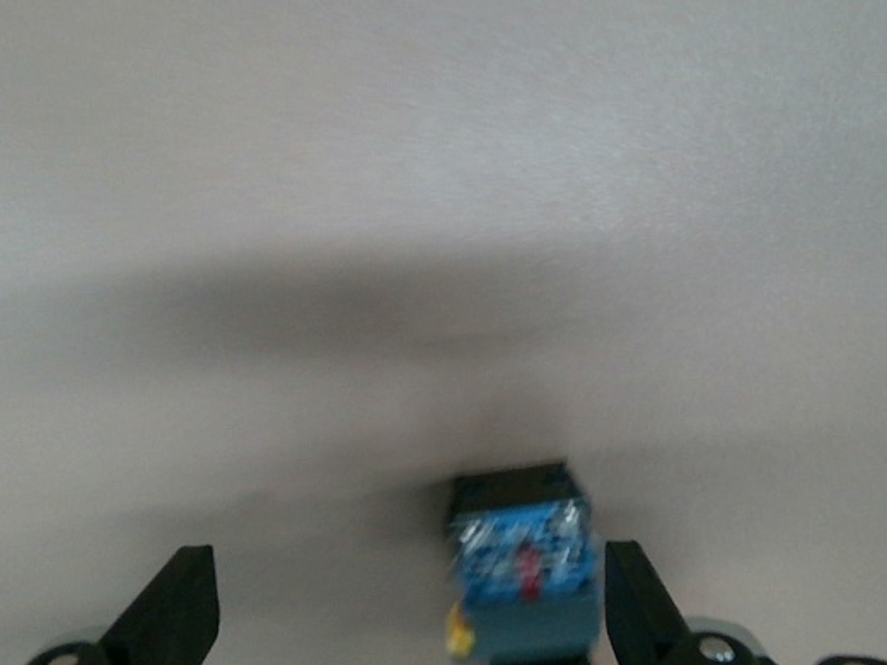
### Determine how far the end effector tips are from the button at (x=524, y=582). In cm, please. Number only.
2.9

